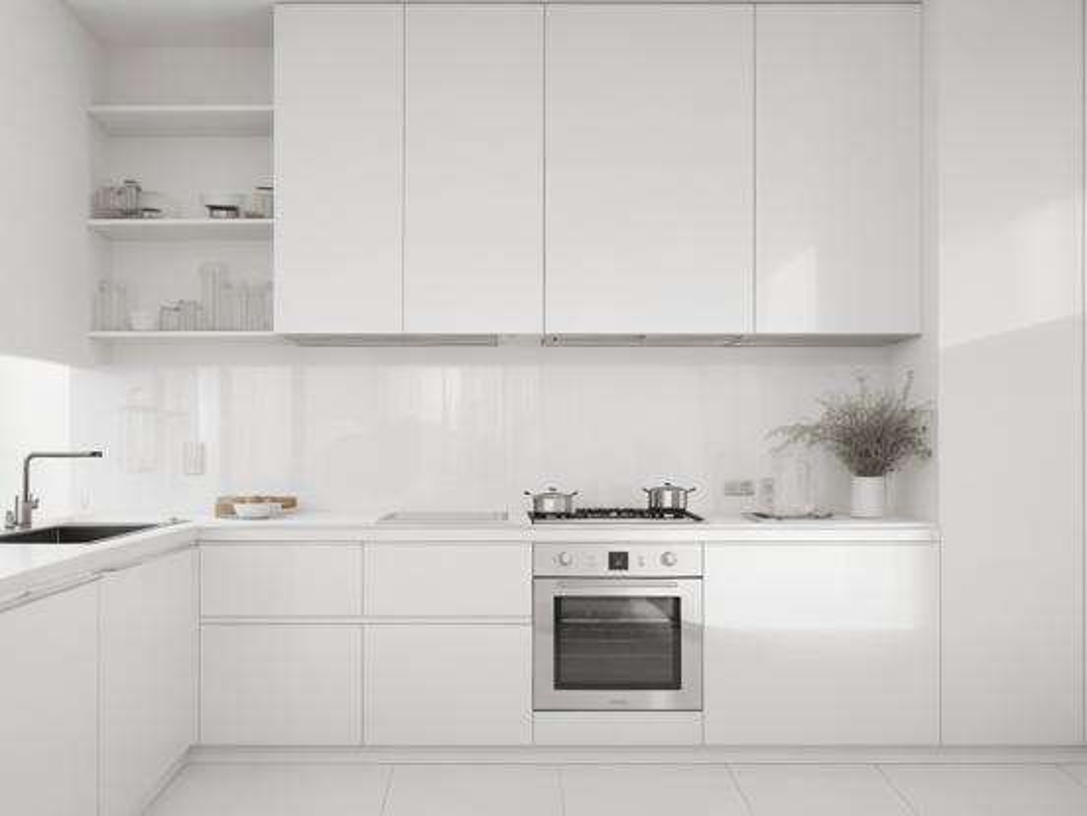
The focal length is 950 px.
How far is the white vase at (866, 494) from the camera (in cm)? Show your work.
Opposite edges: (868, 476), (868, 518)
Physical size ≈ 15.7 cm
Size in the image = 518 − 476 = 42 px
Distance from the camera = focal length × physical size / size in the image = 950 × 15.7 / 42 = 355.1 cm
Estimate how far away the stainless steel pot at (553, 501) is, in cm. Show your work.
Opposite edges: (524, 494), (577, 493)
Physical size ≈ 20.0 cm
Size in the image = √((577 − 524)² + (494 − 493)²) = 53 px
Distance from the camera = focal length × physical size / size in the image = 950 × 20.0 / 53 = 358.5 cm
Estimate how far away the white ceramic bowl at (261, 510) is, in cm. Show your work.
Opposite edges: (234, 510), (283, 509)
Physical size ≈ 17.7 cm
Size in the image = √((283 − 234)² + (510 − 509)²) = 49 px
Distance from the camera = focal length × physical size / size in the image = 950 × 17.7 / 49 = 343.2 cm
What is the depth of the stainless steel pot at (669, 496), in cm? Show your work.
Opposite edges: (642, 489), (696, 489)
Physical size ≈ 20.1 cm
Size in the image = 696 − 642 = 54 px
Distance from the camera = focal length × physical size / size in the image = 950 × 20.1 / 54 = 353.6 cm
